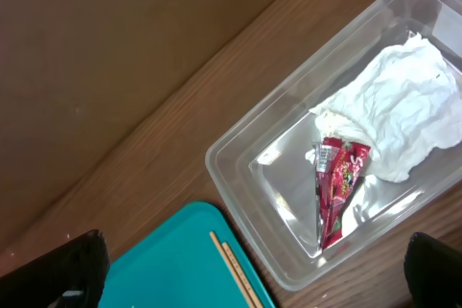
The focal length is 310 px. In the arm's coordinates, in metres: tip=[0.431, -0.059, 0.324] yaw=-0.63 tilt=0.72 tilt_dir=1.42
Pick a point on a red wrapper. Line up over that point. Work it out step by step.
Red wrapper: pixel (336, 185)
Spot straight below the gripper: (354, 209)
Gap right in the image ≈ -0.013 m
Gap up in the image ≈ 0.029 m
Image right, in the arm's axes = (cos(yaw), sin(yaw)) = (cos(-0.63), sin(-0.63)) = (0.808, -0.589)
Image up, in the arm's axes = (-sin(yaw), cos(yaw)) = (0.589, 0.808)
Move = gap right · image right + gap up · image up = -0.013 · (0.808, -0.589) + 0.029 · (0.589, 0.808) = (0.007, 0.031) m
New position = tip + move = (0.431, -0.059) + (0.007, 0.031) = (0.438, -0.028) m
Length of the move = √(0.007² + 0.031²) = 0.032 m
Lined up to begin with (within 0.02 m)? 0.032 ≥ 0.02, so no
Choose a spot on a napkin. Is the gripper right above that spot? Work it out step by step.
Napkin: pixel (406, 117)
Spot straight below the gripper: (354, 209)
Gap right in the image ≈ 0.068 m
Gap up in the image ≈ 0.108 m
Image right, in the arm's axes = (cos(yaw), sin(yaw)) = (cos(-0.63), sin(-0.63)) = (0.808, -0.589)
Image up, in the arm's axes = (-sin(yaw), cos(yaw)) = (0.589, 0.808)
Move = gap right · image right + gap up · image up = 0.068 · (0.808, -0.589) + 0.108 · (0.589, 0.808) = (0.119, 0.047) m
New position = tip + move = (0.431, -0.059) + (0.119, 0.047) = (0.550, -0.012) m
Length of the move = √(0.119² + 0.047²) = 0.128 m
Lined up (within 0.02 m)? 0.128 ≥ 0.02, so no
